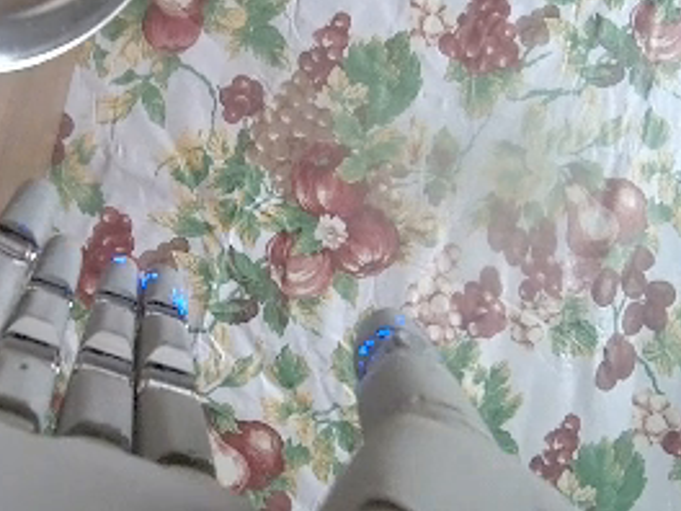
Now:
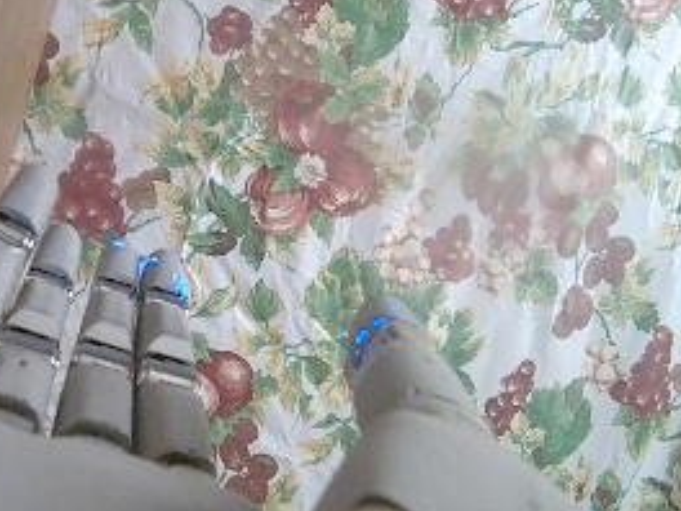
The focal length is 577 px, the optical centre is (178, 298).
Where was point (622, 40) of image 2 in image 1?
[642, 81]
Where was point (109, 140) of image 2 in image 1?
[127, 214]
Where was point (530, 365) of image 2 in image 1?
[574, 419]
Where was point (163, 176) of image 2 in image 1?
[182, 246]
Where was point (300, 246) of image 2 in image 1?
[324, 308]
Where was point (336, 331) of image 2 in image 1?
hidden
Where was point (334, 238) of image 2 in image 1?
[358, 299]
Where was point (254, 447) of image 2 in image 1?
out of view
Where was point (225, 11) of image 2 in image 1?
[237, 80]
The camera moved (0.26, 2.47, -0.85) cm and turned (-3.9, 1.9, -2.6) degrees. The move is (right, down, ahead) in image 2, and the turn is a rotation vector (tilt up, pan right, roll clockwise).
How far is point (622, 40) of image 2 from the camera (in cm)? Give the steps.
In image 1: (642, 81)
Lens distortion: small, but non-square pixels can throw off triangulation
Depth ≈ 57.4 cm
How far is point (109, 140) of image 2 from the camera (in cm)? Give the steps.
In image 1: (127, 214)
Lens distortion: small, but non-square pixels can throw off triangulation
Depth ≈ 53.3 cm
